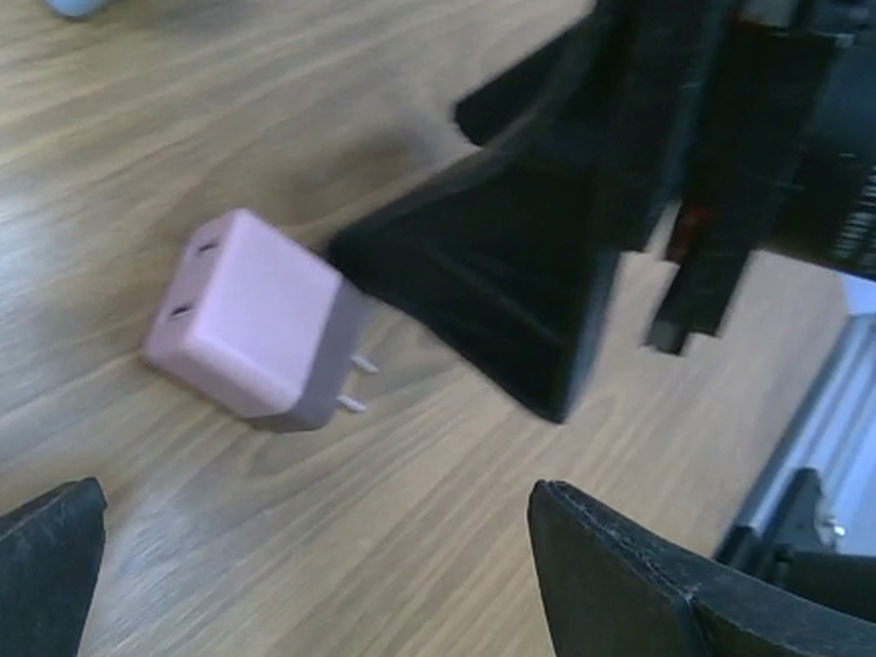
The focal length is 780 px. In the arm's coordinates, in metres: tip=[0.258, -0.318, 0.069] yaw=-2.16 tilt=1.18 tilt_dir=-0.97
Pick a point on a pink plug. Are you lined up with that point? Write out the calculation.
Pink plug: pixel (258, 320)
Going straight down, the gripper lands at: (165, 504)
Offset right in the image ≈ 0.008 m
Offset up in the image ≈ 0.042 m
Image right, in the arm's axes = (cos(yaw), sin(yaw)) = (cos(-2.16), sin(-2.16)) = (-0.556, -0.831)
Image up, in the arm's axes = (-sin(yaw), cos(yaw)) = (0.831, -0.556)
Move = offset right × image right + offset up × image up = 0.008 × (-0.556, -0.831) + 0.042 × (0.831, -0.556) = (0.030, -0.030) m
Target = tip + move = (0.258, -0.318) + (0.030, -0.030) = (0.288, -0.348) m
Length of the move = √(0.030² + (-0.030)²) = 0.042 m
Lined up (within 0.02 m)? 0.042 ≥ 0.02, so no
